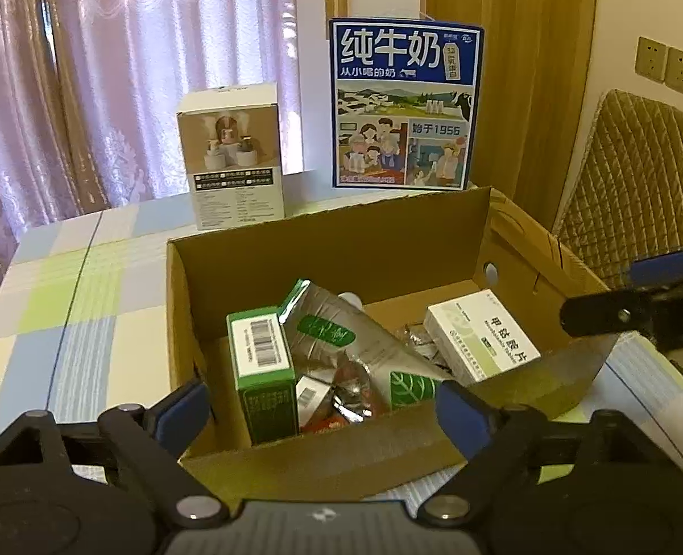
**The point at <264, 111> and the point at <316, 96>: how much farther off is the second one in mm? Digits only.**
775

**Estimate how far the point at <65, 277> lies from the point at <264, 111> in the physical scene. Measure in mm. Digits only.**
355

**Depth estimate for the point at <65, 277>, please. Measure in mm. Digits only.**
502

